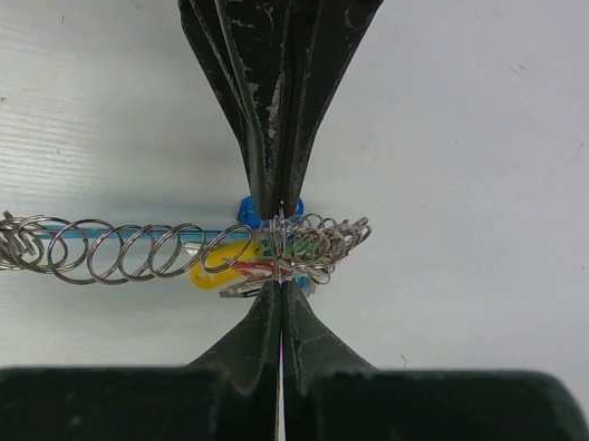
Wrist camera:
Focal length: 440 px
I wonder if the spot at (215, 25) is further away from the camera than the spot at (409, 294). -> nope
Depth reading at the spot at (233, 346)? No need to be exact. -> 9 centimeters
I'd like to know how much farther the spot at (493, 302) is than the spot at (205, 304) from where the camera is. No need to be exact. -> 11 centimeters
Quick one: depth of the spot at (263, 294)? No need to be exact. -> 13 centimeters
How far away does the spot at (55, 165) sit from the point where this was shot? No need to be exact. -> 24 centimeters
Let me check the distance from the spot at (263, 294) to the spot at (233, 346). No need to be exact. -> 4 centimeters
